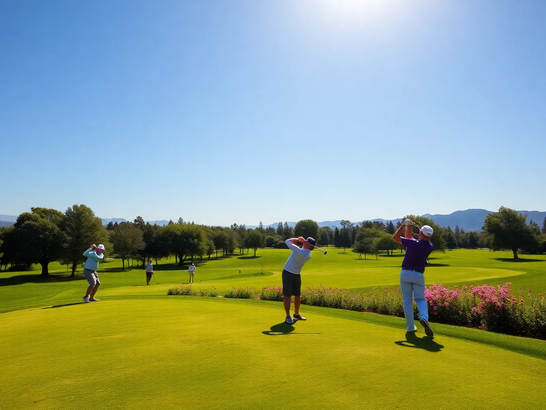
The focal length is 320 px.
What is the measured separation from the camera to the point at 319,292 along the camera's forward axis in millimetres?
15794

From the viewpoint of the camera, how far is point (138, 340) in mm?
6972

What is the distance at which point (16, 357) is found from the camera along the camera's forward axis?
6.07 metres

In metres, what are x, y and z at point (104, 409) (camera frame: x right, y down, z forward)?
(-2.15, 2.61, 4.00)

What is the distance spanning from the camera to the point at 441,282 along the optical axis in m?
30.3

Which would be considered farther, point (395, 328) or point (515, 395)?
point (395, 328)

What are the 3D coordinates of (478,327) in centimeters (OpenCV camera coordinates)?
(647, 389, 1019)

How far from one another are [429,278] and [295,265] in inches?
1140

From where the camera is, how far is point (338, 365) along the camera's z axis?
5.46 metres

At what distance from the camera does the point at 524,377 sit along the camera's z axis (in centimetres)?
512

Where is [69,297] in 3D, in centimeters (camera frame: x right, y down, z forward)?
(-1501, 685, 2314)

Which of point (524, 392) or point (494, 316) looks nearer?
point (524, 392)

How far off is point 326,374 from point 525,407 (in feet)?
8.34

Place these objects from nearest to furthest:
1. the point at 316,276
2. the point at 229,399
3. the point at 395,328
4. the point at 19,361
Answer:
1. the point at 229,399
2. the point at 19,361
3. the point at 395,328
4. the point at 316,276

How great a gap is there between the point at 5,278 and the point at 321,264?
201ft

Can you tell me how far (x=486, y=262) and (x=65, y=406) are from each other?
7204cm

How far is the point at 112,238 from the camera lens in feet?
249

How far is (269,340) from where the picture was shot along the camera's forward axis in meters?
6.97

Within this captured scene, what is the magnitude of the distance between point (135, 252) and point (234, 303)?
65319 mm

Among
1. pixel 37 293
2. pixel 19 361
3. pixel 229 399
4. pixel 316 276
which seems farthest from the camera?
pixel 316 276

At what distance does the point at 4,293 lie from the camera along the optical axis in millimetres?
29572

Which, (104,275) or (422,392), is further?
(104,275)

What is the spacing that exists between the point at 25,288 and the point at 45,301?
715 inches
